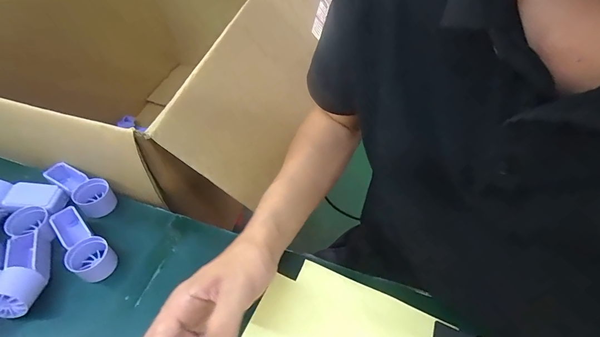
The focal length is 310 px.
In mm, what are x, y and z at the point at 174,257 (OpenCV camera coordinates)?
(-146, 104, 365)

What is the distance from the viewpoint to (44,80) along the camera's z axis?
718 mm

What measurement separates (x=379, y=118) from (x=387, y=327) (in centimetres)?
21.9

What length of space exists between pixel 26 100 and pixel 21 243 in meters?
0.555

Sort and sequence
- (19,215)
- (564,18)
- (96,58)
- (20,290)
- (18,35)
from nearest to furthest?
(564,18) < (20,290) < (19,215) < (18,35) < (96,58)

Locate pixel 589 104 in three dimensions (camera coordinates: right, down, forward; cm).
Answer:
(13.5, -3.0, 14.7)

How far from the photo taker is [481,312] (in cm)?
31.2

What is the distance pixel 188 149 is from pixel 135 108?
936 millimetres

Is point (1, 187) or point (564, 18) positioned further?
point (1, 187)

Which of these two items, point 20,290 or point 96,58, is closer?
point 20,290

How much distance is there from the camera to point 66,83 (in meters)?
0.800

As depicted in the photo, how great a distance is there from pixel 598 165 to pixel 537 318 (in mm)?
156

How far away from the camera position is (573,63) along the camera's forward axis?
172 mm

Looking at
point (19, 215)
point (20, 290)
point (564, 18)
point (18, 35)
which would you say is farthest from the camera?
point (18, 35)

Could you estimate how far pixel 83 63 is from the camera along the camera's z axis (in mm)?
771

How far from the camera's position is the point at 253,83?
50.2cm

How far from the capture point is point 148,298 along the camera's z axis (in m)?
0.333

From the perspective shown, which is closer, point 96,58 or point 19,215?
point 19,215

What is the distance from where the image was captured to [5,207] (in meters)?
0.380

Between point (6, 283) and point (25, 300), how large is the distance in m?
0.025

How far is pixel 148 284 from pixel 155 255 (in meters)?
0.034

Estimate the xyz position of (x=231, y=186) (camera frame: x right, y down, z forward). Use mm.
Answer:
(-88, 23, 403)

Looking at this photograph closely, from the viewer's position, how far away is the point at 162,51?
1.153m
